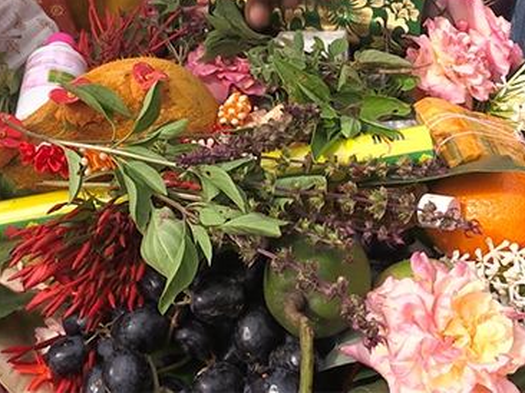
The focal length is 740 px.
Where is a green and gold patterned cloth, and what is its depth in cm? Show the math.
Location: (356, 5)
Edges: (238, 7), (422, 5)
Size in pixels = sqrt((422 - 238)^2 + (7 - 5)^2) = 184 px
Actual size: about 13.5 cm
Distance from the camera = focal length * actual size / size in pixels = 740 * 13.5 / 184 = 54.3 cm
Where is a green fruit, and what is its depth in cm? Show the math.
Location: (314, 300)
Edges: (266, 304), (369, 263)
Size in pixels = sqrt((369 - 266)^2 + (304 - 263)^2) = 111 px
Actual size: about 5.9 cm
Distance from the camera = focal length * actual size / size in pixels = 740 * 5.9 / 111 = 39.3 cm
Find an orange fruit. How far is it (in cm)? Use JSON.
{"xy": [497, 211], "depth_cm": 41.9}
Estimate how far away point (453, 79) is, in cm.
49.1
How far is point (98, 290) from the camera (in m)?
0.412
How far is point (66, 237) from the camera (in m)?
0.412
